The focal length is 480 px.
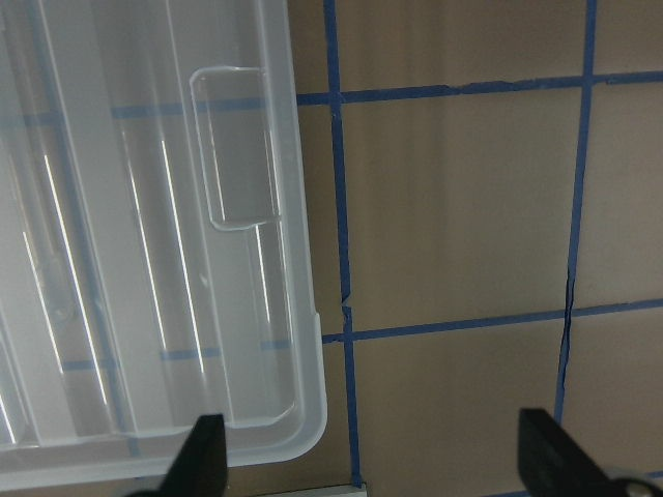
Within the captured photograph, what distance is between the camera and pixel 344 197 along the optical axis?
46.1 cm

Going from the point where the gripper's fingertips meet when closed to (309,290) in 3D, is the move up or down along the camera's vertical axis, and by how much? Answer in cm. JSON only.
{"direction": "up", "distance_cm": 3.3}

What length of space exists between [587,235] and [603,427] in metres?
0.25

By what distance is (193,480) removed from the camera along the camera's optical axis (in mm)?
112

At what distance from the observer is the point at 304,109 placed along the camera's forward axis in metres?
0.43

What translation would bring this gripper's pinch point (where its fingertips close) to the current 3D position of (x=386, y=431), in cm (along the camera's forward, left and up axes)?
(38.5, -4.5, -15.2)

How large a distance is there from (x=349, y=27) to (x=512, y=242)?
0.863 feet

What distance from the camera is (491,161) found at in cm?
46.4

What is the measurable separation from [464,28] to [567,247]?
245mm

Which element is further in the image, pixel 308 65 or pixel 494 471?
pixel 494 471

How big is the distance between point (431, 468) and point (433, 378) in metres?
0.12

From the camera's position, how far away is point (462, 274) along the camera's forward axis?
0.50m

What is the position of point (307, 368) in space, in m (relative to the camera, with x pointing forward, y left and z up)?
(0.301, 0.019, -0.077)

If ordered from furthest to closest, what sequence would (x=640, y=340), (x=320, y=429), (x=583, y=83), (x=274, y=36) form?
1. (x=640, y=340)
2. (x=583, y=83)
3. (x=320, y=429)
4. (x=274, y=36)

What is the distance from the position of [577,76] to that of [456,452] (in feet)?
1.41

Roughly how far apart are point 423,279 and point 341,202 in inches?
4.65

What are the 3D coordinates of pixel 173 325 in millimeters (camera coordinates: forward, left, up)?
(467, 160, -78)

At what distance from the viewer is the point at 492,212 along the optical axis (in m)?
0.48

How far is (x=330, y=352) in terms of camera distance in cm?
50.9

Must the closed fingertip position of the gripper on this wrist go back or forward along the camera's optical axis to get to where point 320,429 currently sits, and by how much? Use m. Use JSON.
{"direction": "forward", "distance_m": 0.153}

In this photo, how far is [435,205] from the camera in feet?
1.55

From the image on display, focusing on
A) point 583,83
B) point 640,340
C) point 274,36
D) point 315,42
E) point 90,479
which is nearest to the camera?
point 274,36

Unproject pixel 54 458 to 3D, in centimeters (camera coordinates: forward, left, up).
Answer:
(34.3, 20.5, -15.4)

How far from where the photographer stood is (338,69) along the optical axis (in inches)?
16.79

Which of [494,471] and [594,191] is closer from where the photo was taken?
[594,191]

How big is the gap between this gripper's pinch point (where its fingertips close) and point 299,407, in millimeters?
167

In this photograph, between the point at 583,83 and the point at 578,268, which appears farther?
the point at 578,268
